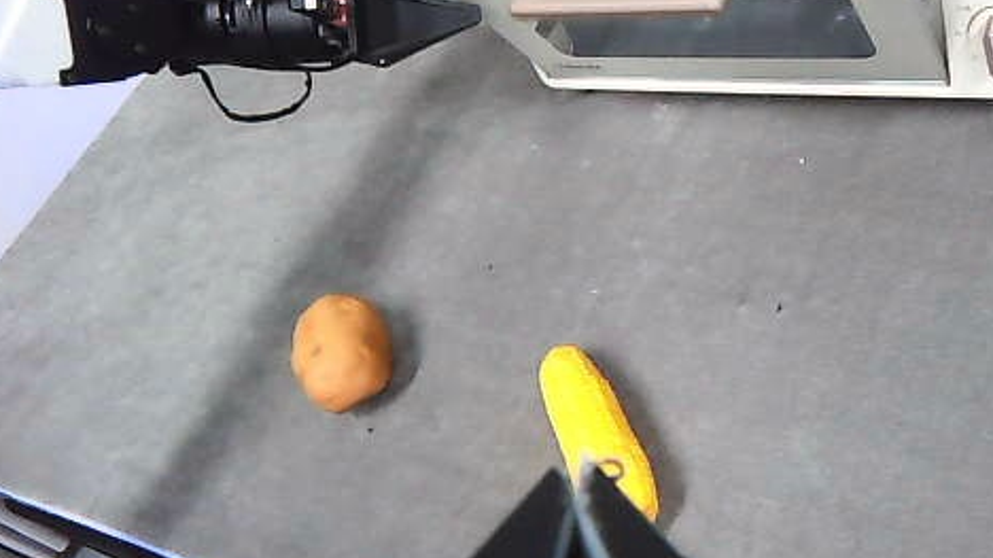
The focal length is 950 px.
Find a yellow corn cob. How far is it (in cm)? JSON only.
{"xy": [588, 416], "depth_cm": 53.2}
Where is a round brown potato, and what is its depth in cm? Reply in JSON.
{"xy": [342, 346], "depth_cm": 61.6}
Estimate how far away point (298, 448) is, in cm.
65.0
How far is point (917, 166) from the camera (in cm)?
58.8
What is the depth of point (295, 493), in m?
0.63
